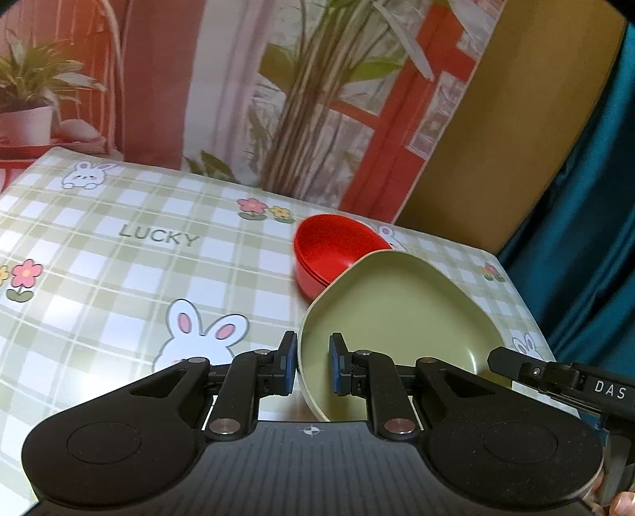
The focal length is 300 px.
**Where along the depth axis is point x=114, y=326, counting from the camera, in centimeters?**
20.6 centimetres

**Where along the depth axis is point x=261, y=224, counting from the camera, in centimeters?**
36.9 centimetres

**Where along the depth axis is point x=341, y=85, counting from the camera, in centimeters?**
35.5 centimetres

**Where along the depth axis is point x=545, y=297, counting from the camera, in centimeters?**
49.1 centimetres

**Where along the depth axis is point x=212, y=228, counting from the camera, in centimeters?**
33.3 centimetres

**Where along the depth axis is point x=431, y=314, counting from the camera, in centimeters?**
19.9 centimetres

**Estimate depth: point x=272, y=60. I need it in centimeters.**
32.2 centimetres

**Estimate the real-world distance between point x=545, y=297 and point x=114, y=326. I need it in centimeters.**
73.1 centimetres

